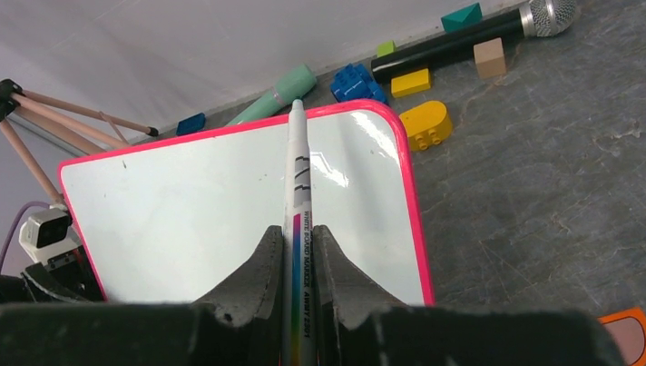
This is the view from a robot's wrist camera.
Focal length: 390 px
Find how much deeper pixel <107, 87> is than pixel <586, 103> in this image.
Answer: Depth difference is 13.6 inches.
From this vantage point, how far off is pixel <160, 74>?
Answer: 28.2 inches.
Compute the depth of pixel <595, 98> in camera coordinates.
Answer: 16.1 inches from the camera.
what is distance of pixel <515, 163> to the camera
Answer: About 16.4 inches from the camera.
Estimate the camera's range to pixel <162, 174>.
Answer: Around 13.3 inches.
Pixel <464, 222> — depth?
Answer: Approximately 16.3 inches.
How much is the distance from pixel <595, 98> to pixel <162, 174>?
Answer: Approximately 17.0 inches.
